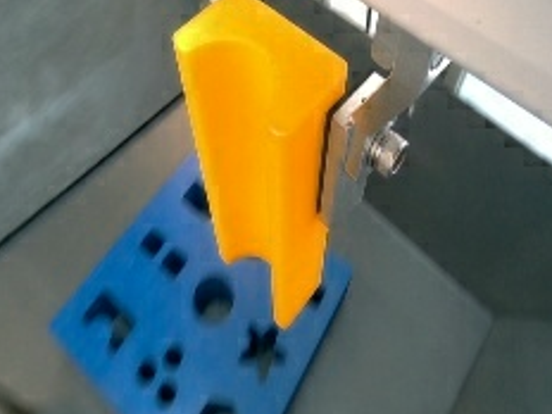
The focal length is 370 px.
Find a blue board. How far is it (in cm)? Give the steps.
Pixel: (186, 346)
Opposite edges: (98, 269), (288, 400)
Span in pixels = √((288 − 98)² + (400 − 269)²) = 231 px
True span ≈ 22.6 cm
Distance = focal length × true span / span in pixels = 370 × 22.6 / 231 = 36.2 cm
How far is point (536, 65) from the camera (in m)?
0.062
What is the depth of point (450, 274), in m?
0.453
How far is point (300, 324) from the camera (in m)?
0.375
